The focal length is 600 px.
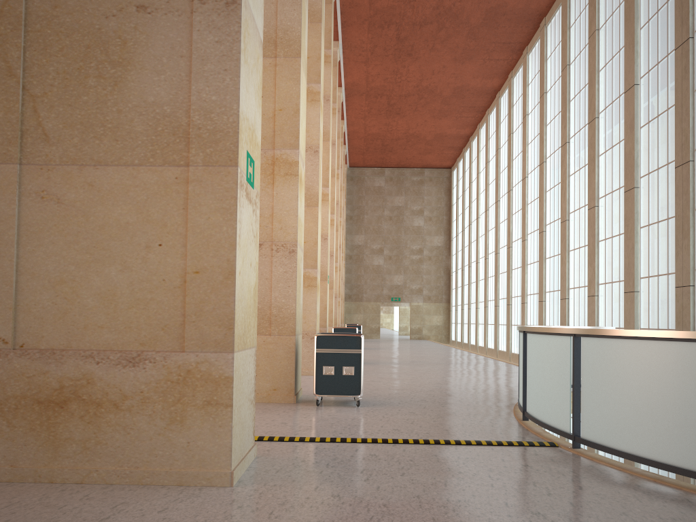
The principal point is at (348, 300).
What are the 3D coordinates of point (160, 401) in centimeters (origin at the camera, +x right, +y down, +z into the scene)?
(-206, 111, 661)

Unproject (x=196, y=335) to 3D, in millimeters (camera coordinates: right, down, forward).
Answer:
(-1667, 386, 6631)

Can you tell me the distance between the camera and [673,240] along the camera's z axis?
17.9 meters

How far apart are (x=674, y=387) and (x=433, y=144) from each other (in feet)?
158

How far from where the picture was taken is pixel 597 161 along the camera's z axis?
2357 centimetres

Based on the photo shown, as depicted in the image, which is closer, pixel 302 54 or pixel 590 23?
pixel 302 54

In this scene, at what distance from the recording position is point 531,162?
32853 mm

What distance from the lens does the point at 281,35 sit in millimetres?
13439

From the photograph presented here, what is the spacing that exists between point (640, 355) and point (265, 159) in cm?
892

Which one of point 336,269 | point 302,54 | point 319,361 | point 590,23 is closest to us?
point 319,361

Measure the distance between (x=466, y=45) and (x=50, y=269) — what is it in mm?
31958

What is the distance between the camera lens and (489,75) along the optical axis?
124 ft

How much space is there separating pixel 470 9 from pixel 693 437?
28.2m

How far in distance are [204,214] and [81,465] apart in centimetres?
307

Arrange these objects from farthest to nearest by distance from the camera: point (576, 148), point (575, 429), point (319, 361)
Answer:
1. point (576, 148)
2. point (319, 361)
3. point (575, 429)

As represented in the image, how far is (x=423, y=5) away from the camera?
29489 millimetres

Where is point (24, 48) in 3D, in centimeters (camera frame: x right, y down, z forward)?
(-365, -285, 680)

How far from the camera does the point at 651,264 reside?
758 inches

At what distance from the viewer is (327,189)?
1047 inches

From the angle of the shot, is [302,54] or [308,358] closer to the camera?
[302,54]

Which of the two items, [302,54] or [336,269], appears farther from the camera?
[336,269]

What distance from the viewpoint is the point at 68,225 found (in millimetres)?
6722

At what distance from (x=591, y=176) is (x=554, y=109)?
6603 millimetres
